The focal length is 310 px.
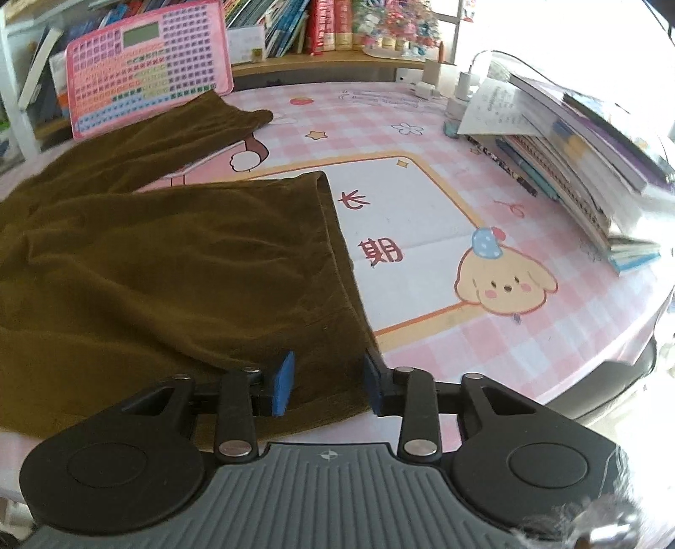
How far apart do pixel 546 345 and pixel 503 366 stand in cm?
4.5

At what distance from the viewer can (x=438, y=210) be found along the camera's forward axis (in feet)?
0.868

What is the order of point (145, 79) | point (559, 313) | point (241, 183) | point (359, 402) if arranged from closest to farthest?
point (359, 402)
point (559, 313)
point (241, 183)
point (145, 79)

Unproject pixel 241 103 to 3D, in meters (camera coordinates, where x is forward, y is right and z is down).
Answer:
(0.437, -0.136, -0.287)

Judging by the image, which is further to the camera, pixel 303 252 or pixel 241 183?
pixel 241 183

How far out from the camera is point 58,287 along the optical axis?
0.155 metres

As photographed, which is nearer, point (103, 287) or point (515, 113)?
point (103, 287)

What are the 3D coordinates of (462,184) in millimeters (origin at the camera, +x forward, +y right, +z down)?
(297, 142, -101)

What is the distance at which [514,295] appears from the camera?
0.675 feet

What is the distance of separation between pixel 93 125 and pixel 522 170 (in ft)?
2.255

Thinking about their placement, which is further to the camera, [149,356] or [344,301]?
[344,301]

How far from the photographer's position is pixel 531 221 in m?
0.266

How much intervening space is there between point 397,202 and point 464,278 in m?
0.095

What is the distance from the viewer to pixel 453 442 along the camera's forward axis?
12.7 centimetres

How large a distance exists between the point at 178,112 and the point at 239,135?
0.130 meters

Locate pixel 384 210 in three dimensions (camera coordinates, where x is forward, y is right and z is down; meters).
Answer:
(0.260, 0.049, -0.060)

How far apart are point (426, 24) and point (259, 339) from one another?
0.715 m

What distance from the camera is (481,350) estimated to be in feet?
0.586

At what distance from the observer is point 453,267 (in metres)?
0.222

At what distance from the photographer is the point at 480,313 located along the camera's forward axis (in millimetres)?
196

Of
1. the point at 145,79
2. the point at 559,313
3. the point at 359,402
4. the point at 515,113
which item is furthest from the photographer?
the point at 145,79

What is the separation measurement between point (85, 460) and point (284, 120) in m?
0.427

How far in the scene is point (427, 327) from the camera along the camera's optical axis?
0.189 metres
